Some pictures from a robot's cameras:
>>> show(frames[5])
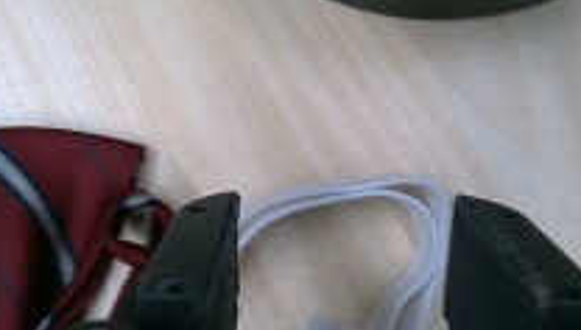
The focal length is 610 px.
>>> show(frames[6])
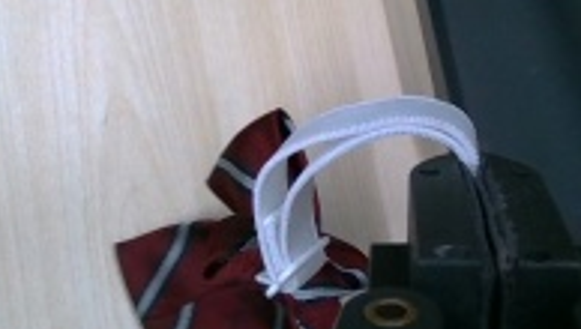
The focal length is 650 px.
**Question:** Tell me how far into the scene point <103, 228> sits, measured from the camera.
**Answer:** 26.9 centimeters.

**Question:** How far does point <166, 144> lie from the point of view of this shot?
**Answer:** 27.1 centimeters.

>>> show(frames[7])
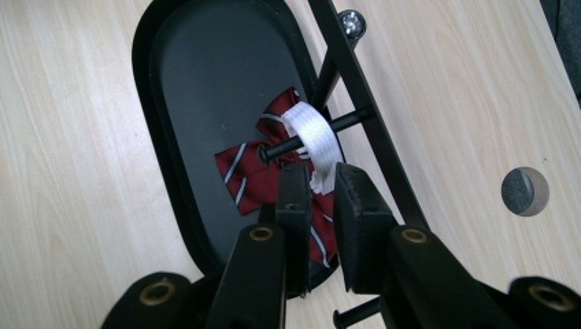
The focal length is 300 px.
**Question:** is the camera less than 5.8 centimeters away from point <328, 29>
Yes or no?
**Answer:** No.

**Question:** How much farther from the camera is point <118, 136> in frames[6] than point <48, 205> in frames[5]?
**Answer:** 12.3 centimeters.

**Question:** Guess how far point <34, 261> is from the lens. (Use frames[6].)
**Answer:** 27.0 centimeters.

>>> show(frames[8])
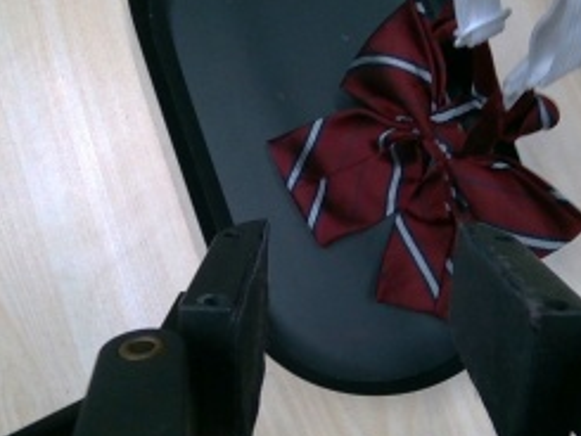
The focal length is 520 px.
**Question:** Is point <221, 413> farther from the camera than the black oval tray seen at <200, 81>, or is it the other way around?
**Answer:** The black oval tray seen at <200, 81>.

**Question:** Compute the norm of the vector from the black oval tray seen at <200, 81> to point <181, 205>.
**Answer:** 6.9 centimeters.

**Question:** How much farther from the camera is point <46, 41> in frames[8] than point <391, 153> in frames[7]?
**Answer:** 20.1 centimeters.

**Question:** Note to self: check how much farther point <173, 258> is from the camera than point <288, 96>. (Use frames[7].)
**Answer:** 3.8 centimeters.

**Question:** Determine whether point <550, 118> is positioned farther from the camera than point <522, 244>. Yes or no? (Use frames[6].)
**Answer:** Yes.

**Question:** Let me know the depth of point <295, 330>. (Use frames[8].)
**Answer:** 26.7 centimeters.

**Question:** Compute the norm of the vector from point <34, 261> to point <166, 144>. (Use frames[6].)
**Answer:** 6.6 centimeters.

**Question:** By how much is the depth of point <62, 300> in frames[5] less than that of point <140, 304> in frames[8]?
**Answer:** 12.8 centimeters.

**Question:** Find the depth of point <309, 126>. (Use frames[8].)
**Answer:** 27.4 centimeters.

